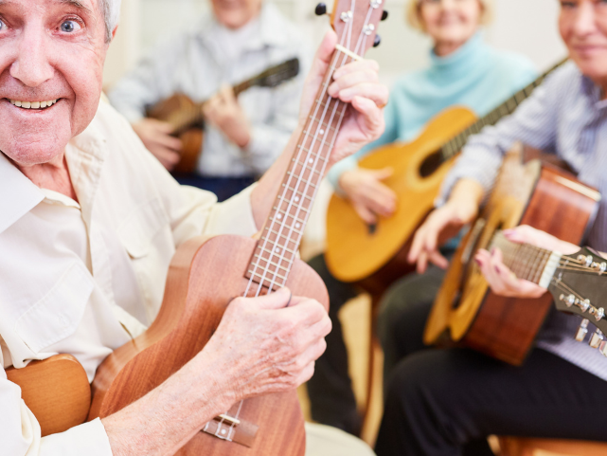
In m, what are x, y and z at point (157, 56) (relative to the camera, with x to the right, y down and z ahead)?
(-0.53, -0.62, 2.77)

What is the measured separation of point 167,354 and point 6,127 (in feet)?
1.17

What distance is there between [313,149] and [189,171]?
1516 millimetres

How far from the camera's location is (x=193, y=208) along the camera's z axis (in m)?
1.37

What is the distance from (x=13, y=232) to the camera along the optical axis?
96cm

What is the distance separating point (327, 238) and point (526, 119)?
2.24ft

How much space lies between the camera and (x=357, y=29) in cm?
118

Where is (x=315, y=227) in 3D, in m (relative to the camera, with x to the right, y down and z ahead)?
(0.07, -0.01, 4.33)

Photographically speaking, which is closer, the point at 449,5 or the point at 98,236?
the point at 98,236

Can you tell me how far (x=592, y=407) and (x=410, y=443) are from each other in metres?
0.33

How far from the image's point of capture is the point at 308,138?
1.17 m

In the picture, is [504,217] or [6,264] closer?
[6,264]

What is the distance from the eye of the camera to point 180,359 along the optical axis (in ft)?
3.44

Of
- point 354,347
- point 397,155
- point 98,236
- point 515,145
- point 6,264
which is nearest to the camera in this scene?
point 6,264

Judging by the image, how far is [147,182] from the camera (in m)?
1.28

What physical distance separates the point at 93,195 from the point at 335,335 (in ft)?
4.19

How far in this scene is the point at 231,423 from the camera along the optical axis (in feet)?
3.51

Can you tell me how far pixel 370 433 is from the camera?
7.94 ft

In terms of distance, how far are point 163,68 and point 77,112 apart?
1.87 metres

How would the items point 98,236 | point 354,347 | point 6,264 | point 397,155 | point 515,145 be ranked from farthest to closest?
point 354,347, point 397,155, point 515,145, point 98,236, point 6,264

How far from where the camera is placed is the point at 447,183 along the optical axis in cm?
197

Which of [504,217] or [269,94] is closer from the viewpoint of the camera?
[504,217]

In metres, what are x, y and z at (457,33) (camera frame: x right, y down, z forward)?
(0.50, -0.63, 2.52)
